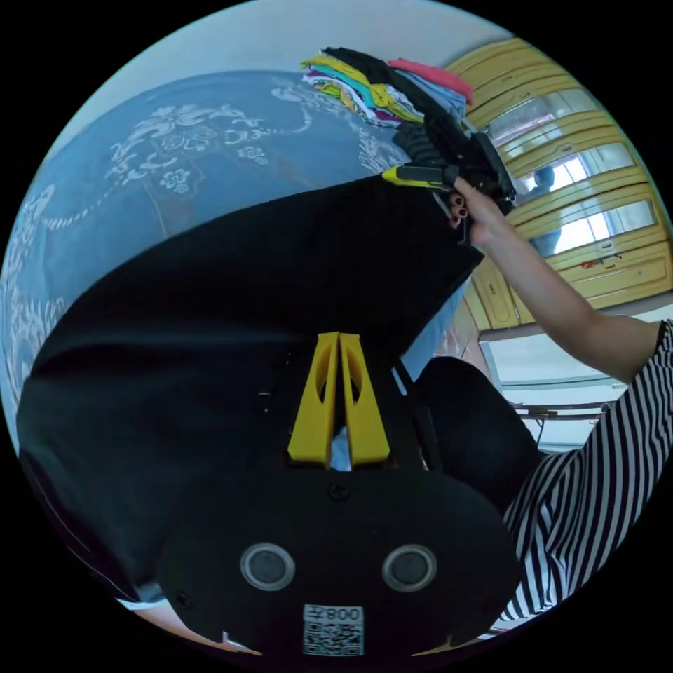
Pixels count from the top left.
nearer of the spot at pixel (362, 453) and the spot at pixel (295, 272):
the spot at pixel (362, 453)
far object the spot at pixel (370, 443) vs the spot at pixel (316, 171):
the spot at pixel (316, 171)
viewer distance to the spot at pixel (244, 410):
18.2 cm
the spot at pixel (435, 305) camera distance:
33.6 cm
